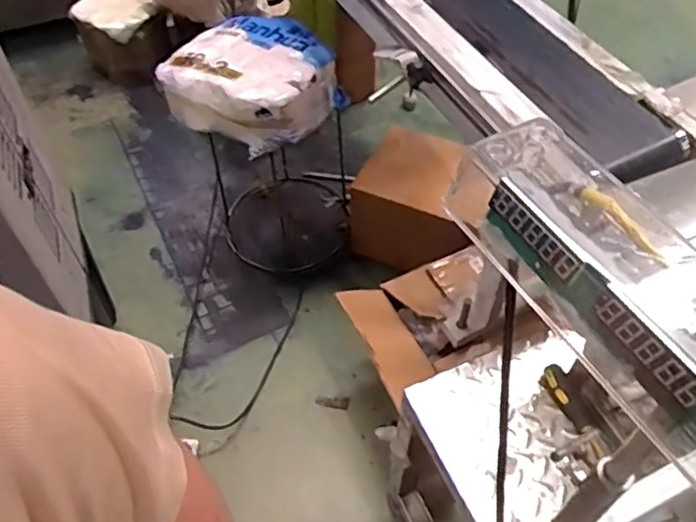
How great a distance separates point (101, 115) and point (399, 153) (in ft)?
3.524

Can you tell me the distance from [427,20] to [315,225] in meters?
0.813

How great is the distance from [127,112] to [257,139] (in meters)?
0.917

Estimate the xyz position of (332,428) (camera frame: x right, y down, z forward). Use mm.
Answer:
(-36, 379, 1436)

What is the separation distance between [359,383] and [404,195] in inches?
18.51

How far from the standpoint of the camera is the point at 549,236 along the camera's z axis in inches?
13.24

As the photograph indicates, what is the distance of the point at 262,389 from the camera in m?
1.498

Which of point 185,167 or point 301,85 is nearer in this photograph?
point 301,85

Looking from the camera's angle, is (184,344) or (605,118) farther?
(184,344)

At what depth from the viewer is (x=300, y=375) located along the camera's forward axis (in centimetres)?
152.0

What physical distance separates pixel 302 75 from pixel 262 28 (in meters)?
0.213

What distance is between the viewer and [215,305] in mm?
1640

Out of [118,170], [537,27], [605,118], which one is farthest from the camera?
[118,170]

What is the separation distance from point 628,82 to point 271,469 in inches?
40.30

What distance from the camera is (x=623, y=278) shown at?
314 mm

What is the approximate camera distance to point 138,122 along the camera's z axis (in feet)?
6.755

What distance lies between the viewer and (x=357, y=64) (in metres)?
1.943

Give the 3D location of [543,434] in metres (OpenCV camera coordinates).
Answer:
(0.278, 0.247, 0.900)

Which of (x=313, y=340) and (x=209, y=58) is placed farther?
(x=313, y=340)

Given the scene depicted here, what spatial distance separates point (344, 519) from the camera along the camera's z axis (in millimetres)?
1313

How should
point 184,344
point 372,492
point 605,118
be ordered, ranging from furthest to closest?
point 184,344 > point 372,492 > point 605,118

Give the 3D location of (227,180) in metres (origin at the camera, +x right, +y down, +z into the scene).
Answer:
(-0.361, -0.243, 1.909)

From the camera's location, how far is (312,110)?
4.480 ft
